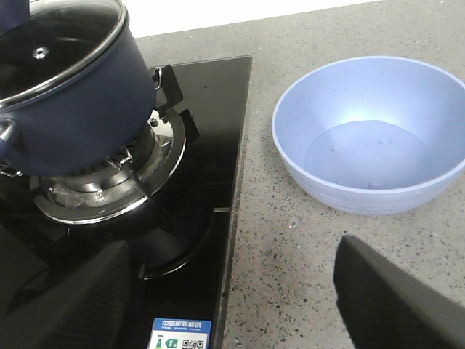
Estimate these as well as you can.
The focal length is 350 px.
range to the pot seen at (78, 89):
26.3 cm.
the pot seen at (78, 89) vert. offset from the gripper axis, wrist cam:
Up 3.2 cm.
the pot seen at (78, 89) side-to-side offset from the gripper axis:
Left 11.4 cm.
